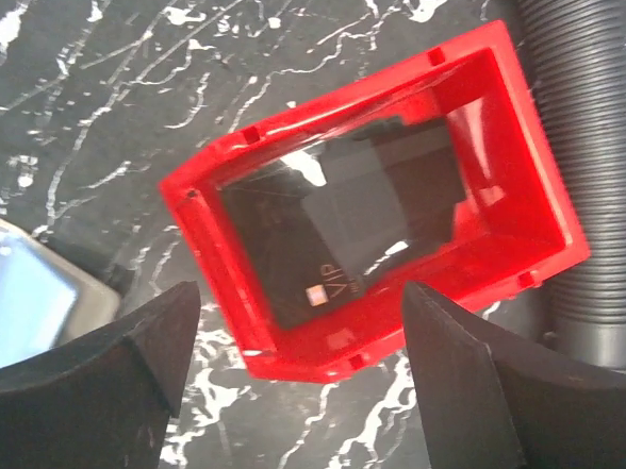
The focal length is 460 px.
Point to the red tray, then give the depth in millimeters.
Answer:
(534, 186), 222 millimeters

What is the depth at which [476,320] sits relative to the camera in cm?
10.5

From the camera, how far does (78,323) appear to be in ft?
0.896

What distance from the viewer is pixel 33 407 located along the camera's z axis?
56 millimetres

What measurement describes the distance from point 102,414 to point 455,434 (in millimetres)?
67

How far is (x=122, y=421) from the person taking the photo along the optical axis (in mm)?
83

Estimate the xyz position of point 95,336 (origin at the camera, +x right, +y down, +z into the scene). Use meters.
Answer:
(-0.046, 0.021, 0.095)

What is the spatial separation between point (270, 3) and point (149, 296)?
0.620ft

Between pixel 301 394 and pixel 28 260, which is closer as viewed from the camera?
pixel 28 260

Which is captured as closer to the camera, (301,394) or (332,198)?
(332,198)

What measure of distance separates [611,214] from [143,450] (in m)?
0.266

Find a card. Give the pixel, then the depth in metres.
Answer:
(332, 229), 0.271 metres

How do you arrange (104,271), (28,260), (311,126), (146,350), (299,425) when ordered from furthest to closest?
(299,425)
(104,271)
(28,260)
(311,126)
(146,350)

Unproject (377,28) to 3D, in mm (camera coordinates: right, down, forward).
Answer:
(39, -125, 278)

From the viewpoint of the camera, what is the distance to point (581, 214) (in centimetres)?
26.6

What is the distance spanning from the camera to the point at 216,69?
270 millimetres

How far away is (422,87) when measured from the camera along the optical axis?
0.856 feet

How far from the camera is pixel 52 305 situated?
0.789 ft

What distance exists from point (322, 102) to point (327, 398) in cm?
18.8
